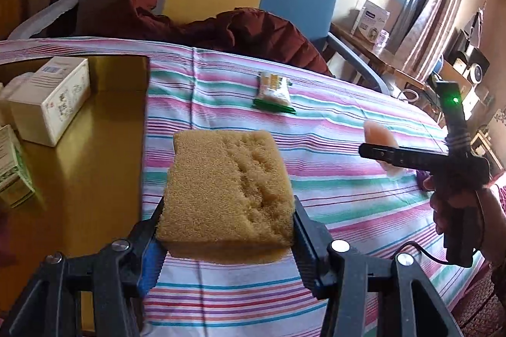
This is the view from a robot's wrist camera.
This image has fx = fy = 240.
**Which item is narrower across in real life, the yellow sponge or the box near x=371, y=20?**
the yellow sponge

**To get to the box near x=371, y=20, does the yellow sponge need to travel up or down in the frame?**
up

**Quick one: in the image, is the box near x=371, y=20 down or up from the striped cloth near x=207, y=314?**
up

